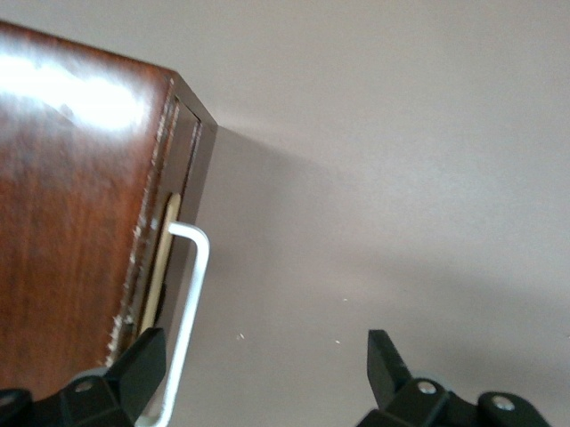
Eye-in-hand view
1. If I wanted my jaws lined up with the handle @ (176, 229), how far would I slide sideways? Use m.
left: 0.069 m
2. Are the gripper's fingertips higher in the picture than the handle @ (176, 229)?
no
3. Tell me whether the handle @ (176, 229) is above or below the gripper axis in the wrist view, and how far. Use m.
up: 0.046 m
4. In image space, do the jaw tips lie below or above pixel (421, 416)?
above
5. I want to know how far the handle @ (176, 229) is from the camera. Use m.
~0.247 m
